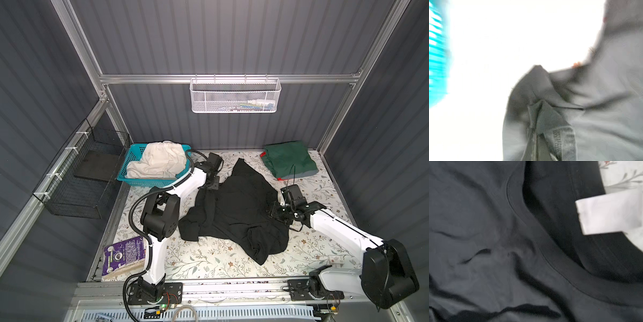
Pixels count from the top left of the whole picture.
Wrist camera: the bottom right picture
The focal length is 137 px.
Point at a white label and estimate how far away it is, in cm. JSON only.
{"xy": [610, 212], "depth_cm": 12.5}
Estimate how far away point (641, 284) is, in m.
0.113
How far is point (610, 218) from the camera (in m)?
0.125
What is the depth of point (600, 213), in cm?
12.8
